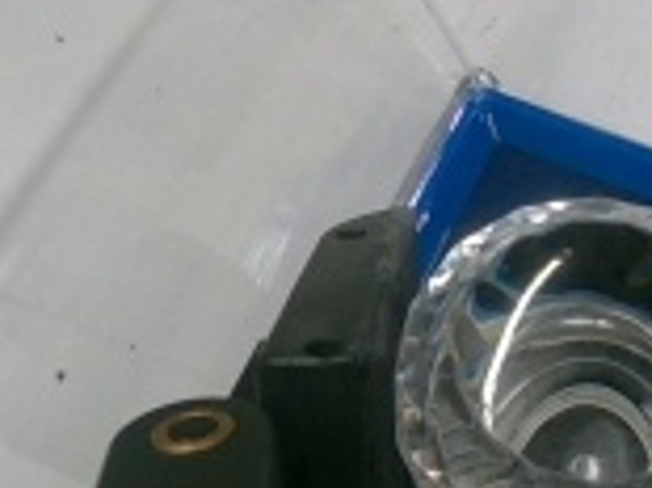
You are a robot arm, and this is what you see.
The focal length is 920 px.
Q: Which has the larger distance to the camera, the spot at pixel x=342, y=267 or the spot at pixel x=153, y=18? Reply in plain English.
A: the spot at pixel x=153, y=18
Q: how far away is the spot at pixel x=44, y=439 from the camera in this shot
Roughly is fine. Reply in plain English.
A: I'd say 0.17 m.
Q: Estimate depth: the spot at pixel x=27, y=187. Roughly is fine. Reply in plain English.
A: That's 0.19 m.
